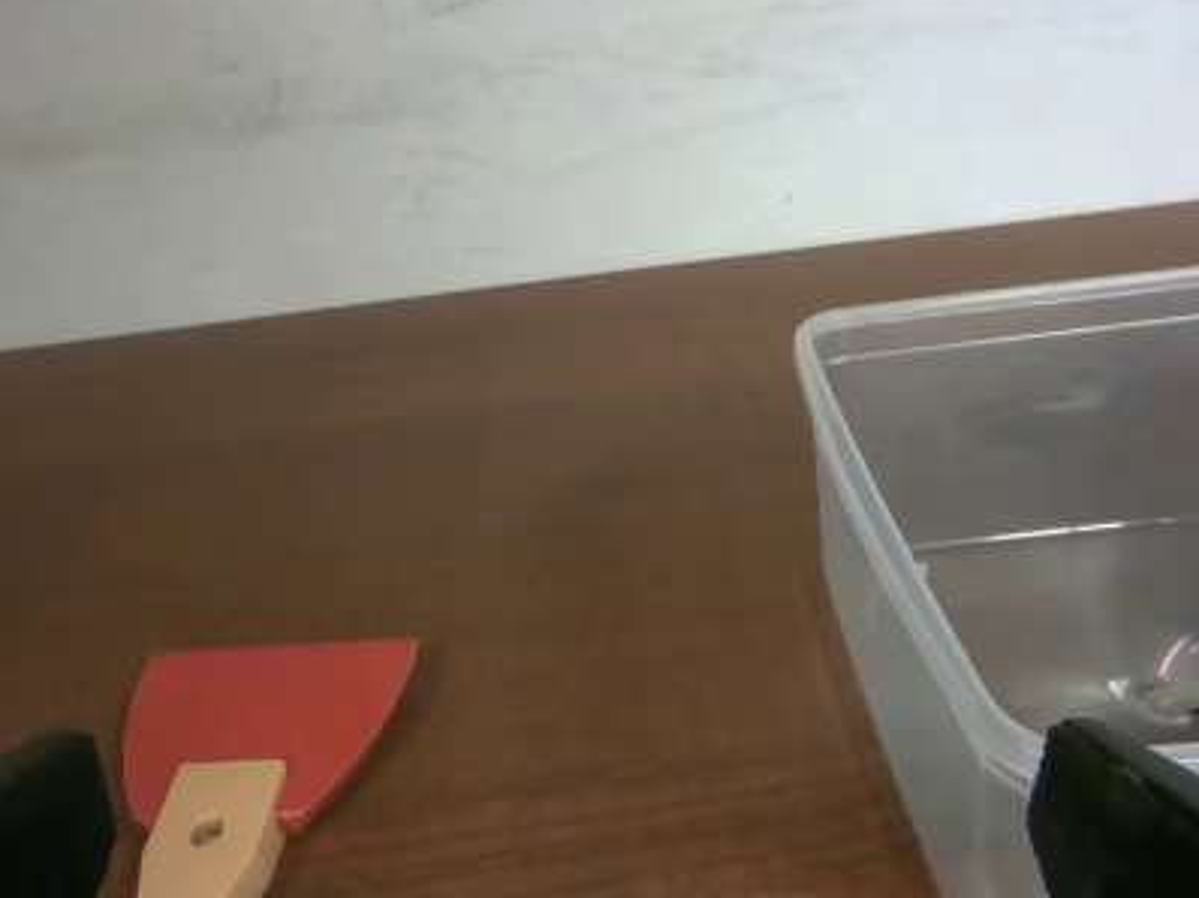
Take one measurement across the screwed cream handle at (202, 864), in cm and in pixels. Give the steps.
Actual span ≈ 3.6 cm
Edges: (143, 853), (270, 878)
Apparent span = √((270 - 143)² + (878 - 853)²) = 129 px
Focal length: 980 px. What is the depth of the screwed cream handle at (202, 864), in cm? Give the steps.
Depth = focal length × actual span / apparent span = 980 × 3.6 / 129 = 27.3 cm
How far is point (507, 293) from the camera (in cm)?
61.1
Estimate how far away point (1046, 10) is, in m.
0.552
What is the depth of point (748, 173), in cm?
59.2
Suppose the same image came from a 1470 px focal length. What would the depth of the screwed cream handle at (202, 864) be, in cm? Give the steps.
Depth = focal length × actual span / apparent span = 1470 × 3.6 / 129 = 41.0 cm
